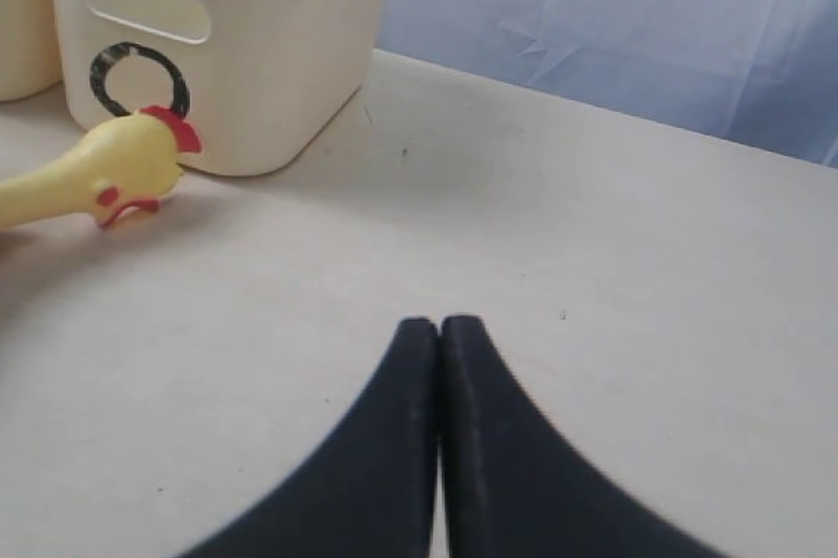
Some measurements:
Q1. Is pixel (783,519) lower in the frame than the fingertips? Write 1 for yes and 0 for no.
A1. 1

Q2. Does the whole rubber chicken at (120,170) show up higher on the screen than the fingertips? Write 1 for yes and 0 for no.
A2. 1

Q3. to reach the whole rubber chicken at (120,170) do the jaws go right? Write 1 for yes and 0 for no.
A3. 0

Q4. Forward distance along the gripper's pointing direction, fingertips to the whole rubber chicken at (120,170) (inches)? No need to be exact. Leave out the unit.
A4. 10

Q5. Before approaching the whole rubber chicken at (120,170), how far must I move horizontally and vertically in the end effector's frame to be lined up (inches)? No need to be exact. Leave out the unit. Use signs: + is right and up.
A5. -6, -2

